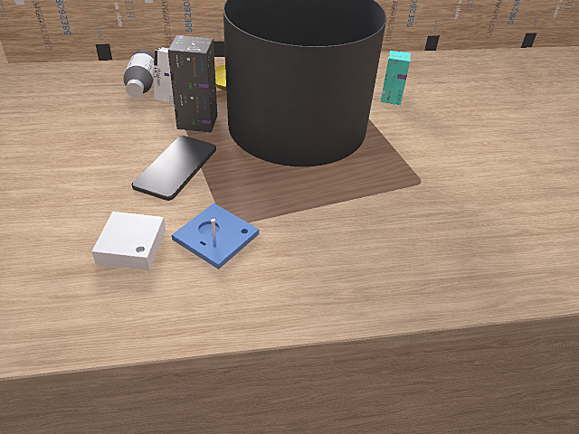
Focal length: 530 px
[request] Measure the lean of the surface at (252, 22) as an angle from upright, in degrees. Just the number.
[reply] 0
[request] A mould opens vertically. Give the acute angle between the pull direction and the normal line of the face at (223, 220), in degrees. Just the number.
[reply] 0
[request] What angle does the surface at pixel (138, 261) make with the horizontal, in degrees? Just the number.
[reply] 89
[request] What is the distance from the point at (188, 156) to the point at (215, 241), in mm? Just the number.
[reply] 206
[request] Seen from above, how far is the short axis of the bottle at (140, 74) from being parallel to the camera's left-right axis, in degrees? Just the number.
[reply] 4
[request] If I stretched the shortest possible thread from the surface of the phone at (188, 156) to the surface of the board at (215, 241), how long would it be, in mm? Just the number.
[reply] 57
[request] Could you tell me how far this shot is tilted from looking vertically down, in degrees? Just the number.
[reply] 47
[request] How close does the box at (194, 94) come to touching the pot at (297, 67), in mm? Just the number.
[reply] 21
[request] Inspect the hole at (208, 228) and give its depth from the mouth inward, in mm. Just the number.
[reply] 6
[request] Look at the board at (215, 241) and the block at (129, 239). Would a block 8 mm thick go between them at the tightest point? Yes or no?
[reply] Yes
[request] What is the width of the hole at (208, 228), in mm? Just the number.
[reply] 29
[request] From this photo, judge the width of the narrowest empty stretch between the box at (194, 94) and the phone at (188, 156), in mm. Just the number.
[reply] 25
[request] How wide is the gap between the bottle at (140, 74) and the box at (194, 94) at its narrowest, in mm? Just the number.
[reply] 81
